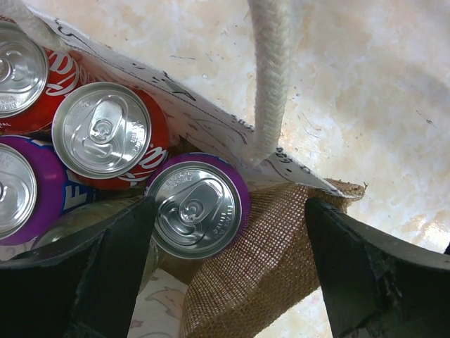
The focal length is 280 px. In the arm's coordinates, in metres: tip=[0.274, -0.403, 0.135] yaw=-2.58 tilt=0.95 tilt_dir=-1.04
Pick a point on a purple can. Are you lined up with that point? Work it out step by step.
Purple can: at (199, 191)
Where the gripper would land if it went straight down: (230, 204)
Offset right in the picture ~ -0.016 m
Offset up in the picture ~ 0.008 m
Picture right, in the arm's axes = (cos(yaw), sin(yaw)) = (cos(-2.58), sin(-2.58)) = (-0.846, -0.533)
Picture up, in the arm's axes = (-sin(yaw), cos(yaw)) = (0.533, -0.846)
Move = offset right * picture right + offset up * picture up = -0.016 * (-0.846, -0.533) + 0.008 * (0.533, -0.846) = (0.018, 0.002) m
New position = tip + move = (0.274, -0.403) + (0.018, 0.002) = (0.292, -0.401) m
Length of the move = sqrt(0.018**2 + 0.002**2) = 0.018 m
Lined up (within 0.02 m)? 0.018 < 0.02, so yes
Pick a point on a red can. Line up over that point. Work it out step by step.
Red can: at (110, 132)
Where the gripper would land if it went straight down: (230, 204)
Offset right in the picture ~ -0.066 m
Offset up in the picture ~ 0.040 m
Picture right, in the arm's axes = (cos(yaw), sin(yaw)) = (cos(-2.58), sin(-2.58)) = (-0.846, -0.533)
Picture up, in the arm's axes = (-sin(yaw), cos(yaw)) = (0.533, -0.846)
Move = offset right * picture right + offset up * picture up = -0.066 * (-0.846, -0.533) + 0.040 * (0.533, -0.846) = (0.077, 0.001) m
New position = tip + move = (0.274, -0.403) + (0.077, 0.001) = (0.351, -0.402) m
Length of the move = sqrt(0.077**2 + 0.001**2) = 0.077 m
Lined up to begin with (within 0.02 m)? 0.077 >= 0.02, so no
